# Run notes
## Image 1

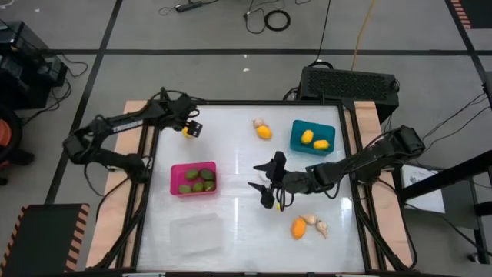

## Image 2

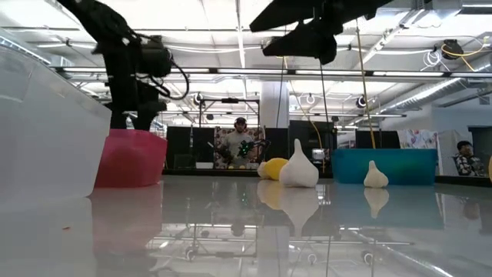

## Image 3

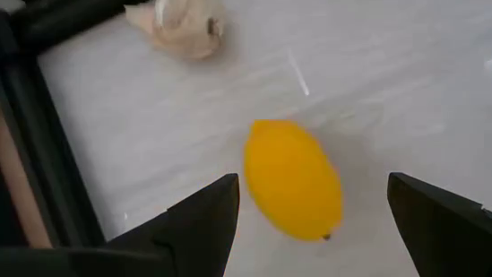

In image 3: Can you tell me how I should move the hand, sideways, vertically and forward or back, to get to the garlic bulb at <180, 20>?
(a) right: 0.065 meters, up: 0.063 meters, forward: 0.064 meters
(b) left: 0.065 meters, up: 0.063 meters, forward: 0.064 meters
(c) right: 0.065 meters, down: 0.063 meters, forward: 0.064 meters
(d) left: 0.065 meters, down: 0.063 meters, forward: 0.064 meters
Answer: b
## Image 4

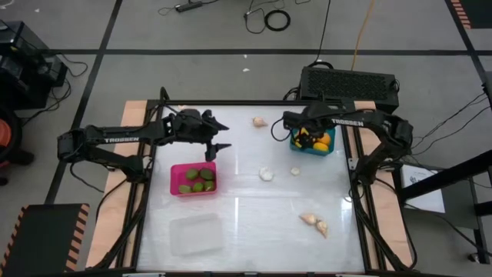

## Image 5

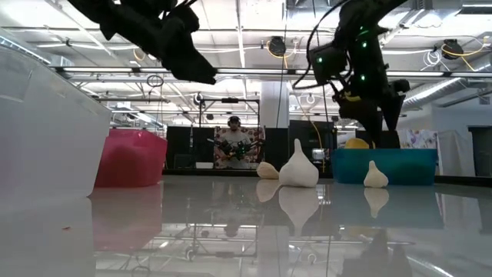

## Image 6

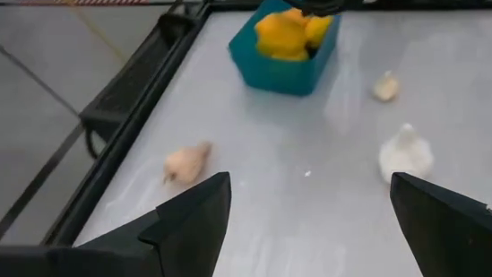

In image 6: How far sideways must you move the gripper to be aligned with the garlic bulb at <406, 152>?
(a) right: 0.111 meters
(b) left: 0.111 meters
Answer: a
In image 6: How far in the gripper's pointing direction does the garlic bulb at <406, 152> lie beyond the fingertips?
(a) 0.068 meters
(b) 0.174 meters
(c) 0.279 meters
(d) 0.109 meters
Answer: b
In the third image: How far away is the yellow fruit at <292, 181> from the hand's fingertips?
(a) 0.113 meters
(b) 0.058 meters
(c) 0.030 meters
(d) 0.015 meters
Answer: c
